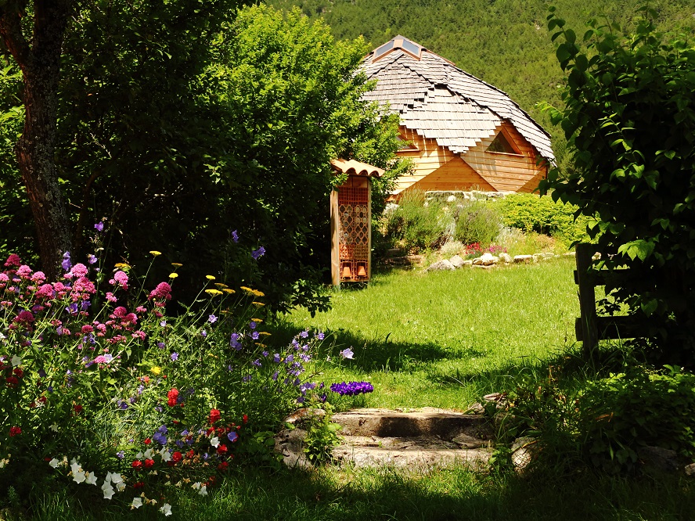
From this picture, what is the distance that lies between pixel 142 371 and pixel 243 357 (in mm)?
768

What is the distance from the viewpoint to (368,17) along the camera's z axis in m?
55.3

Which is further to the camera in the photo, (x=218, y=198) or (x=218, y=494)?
(x=218, y=198)

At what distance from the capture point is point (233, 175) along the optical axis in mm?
6304

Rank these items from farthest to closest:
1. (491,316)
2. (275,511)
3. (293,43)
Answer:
(293,43) > (491,316) > (275,511)

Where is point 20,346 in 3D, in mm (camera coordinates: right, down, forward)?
(-1696, 449, 3623)

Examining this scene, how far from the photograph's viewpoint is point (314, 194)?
24.0 feet

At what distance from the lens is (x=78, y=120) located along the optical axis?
261 inches

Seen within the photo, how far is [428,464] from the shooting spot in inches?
170

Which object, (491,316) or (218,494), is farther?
(491,316)

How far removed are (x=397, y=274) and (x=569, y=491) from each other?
11980 mm

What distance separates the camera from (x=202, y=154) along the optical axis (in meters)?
6.29

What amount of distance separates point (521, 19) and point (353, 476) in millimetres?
57260

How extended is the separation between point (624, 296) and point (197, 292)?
12.6 ft

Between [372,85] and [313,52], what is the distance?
6.78 feet

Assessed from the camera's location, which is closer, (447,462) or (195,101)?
(447,462)

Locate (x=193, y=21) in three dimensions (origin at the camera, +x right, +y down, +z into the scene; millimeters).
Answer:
(-1444, -2245, 6582)

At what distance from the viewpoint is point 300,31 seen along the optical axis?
658 inches

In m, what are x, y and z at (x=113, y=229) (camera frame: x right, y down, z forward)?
(-2.21, -0.29, 6.59)

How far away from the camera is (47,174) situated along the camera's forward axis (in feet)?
18.6

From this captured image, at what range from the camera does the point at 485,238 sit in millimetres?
17936

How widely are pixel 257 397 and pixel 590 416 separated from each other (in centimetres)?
202

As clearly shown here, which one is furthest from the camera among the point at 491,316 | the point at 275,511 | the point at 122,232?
the point at 491,316
